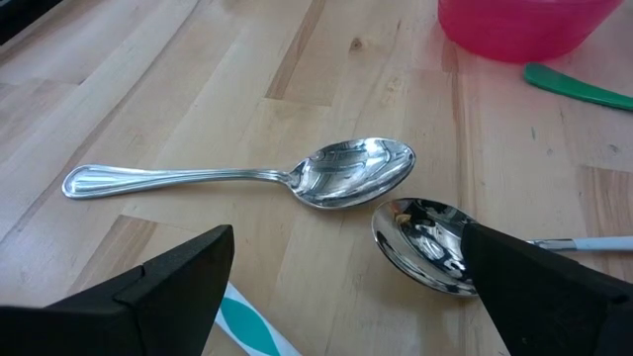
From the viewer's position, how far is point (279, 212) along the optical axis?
16.0 centimetres

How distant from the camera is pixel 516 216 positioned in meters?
0.153

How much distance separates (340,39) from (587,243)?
19.6 cm

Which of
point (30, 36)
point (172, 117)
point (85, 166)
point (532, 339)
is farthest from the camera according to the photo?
point (30, 36)

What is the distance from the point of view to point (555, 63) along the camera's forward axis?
214mm

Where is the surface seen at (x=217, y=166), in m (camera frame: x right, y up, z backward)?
(-0.057, 0.008, -0.177)

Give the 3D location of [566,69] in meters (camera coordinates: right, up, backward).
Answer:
(0.164, 0.074, -0.210)

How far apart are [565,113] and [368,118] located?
0.385ft

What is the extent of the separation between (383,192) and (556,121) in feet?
0.405

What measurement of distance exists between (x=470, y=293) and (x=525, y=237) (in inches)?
1.79

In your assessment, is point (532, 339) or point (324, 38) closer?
point (532, 339)

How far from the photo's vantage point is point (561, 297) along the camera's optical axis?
0.068 metres

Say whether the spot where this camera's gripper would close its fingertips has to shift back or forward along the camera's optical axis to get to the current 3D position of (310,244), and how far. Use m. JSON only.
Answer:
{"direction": "forward", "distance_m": 0.040}

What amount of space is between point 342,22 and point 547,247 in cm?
20.9

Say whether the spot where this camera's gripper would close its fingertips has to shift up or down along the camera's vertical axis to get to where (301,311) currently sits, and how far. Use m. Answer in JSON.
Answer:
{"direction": "down", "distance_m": 0.035}

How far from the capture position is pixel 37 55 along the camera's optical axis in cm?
24.5

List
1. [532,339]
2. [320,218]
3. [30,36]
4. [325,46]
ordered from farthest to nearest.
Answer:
[30,36]
[325,46]
[320,218]
[532,339]

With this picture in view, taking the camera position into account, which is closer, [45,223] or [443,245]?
[443,245]

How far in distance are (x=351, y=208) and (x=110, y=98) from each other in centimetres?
17.9

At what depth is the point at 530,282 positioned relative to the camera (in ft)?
0.251

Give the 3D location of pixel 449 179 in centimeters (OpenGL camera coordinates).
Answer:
(6.8, 0.1, -16.6)

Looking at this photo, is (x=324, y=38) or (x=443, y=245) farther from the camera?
(x=324, y=38)

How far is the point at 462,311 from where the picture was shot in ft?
0.427

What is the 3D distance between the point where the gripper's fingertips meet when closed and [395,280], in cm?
4.4

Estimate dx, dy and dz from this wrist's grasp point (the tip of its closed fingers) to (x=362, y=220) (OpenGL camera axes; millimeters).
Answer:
(11, 0, -46)

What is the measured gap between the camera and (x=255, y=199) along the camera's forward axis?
16.4cm

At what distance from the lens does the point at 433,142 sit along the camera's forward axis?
0.181 meters
